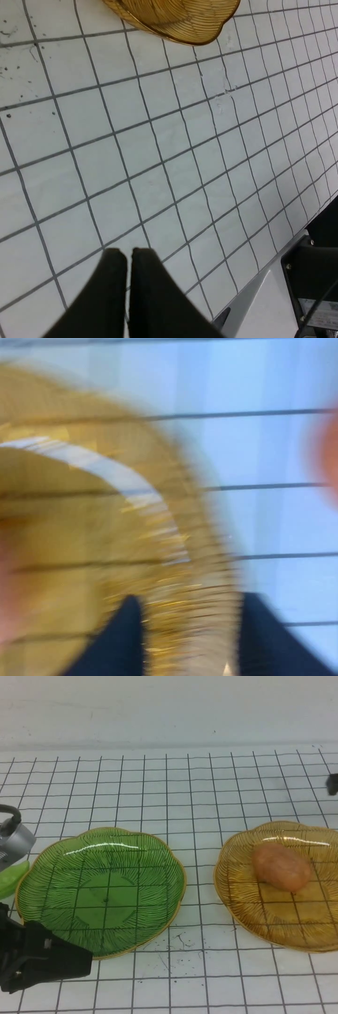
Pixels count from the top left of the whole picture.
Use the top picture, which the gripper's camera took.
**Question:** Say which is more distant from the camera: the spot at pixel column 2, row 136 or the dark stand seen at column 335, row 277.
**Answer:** The dark stand seen at column 335, row 277

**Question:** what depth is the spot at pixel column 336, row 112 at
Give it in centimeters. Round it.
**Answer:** 75 centimeters

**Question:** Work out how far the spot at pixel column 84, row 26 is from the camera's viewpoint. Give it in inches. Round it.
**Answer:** 13 inches

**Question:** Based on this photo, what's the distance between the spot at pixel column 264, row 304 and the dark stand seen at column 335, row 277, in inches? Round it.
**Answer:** 4 inches

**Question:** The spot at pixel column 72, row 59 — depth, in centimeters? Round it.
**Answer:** 33 centimeters

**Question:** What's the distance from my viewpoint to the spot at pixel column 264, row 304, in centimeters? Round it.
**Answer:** 51 centimeters

